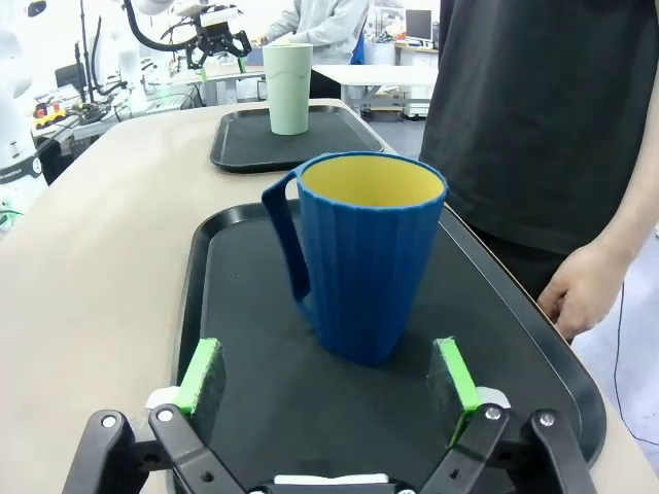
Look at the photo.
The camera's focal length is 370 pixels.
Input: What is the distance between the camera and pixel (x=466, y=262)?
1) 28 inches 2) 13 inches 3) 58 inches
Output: 2
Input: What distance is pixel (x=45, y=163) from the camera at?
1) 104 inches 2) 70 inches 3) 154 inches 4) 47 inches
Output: 2
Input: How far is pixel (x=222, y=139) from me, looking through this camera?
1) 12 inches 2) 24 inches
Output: 2
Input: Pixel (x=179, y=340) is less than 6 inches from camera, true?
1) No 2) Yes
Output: 1
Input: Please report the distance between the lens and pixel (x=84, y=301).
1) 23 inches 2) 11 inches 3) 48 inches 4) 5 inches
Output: 2
